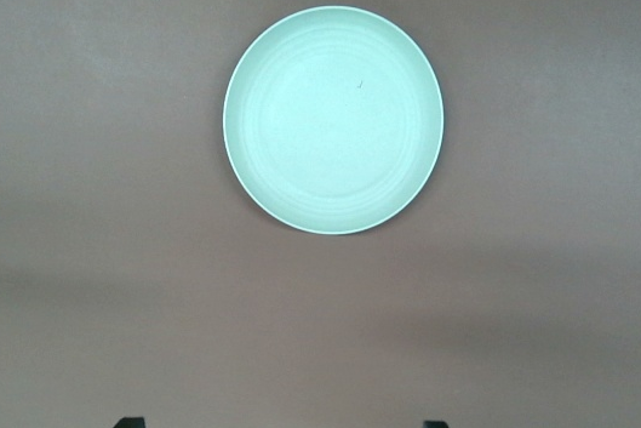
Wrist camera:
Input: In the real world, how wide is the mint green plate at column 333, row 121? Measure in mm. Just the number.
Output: 225
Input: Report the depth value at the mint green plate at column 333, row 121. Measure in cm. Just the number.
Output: 49.8
